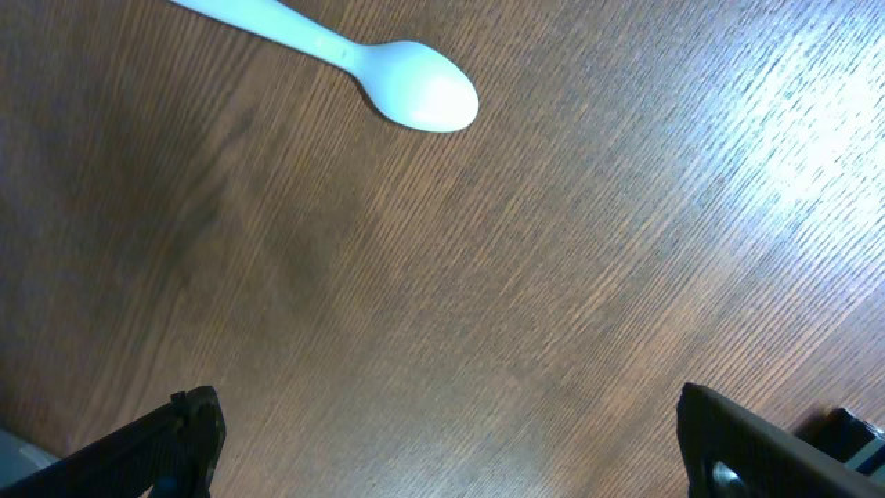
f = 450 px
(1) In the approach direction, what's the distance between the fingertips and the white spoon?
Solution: 0.128 m
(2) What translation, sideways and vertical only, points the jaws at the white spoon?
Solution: left by 0.009 m, up by 0.053 m
